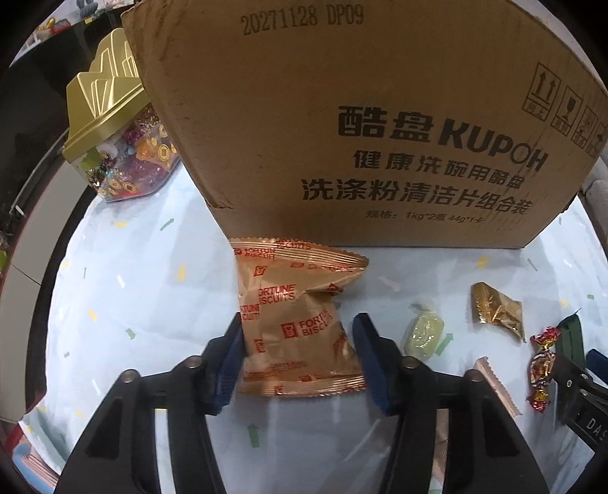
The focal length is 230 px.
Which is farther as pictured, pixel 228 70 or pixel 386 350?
pixel 386 350

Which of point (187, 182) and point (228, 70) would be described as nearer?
point (228, 70)

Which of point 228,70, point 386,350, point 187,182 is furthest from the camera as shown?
point 187,182

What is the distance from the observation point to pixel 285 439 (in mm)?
96

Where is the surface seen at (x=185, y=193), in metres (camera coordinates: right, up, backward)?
(-0.108, 0.060, -0.192)

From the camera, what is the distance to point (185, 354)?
0.404ft

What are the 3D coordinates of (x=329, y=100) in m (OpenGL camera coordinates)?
(0.009, 0.050, -0.061)

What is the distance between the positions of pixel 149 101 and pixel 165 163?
0.07 m

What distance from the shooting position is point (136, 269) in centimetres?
15.8

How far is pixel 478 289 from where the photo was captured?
115mm

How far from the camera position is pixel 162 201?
19.2 cm

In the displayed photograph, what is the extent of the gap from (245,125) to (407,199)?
7.8 centimetres

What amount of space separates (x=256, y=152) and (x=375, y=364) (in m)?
0.09

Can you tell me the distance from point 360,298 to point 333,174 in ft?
0.24

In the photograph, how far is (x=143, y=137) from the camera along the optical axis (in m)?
0.16

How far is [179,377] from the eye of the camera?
65 mm

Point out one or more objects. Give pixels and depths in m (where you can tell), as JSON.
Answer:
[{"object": "gold foil packet", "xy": [494, 309], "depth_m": 0.102}, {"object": "cardboard box", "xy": [342, 114], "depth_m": 0.065}, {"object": "pale green candy", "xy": [421, 334], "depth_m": 0.109}, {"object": "red foil candy", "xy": [541, 365]}]

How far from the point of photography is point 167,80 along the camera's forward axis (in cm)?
5.0
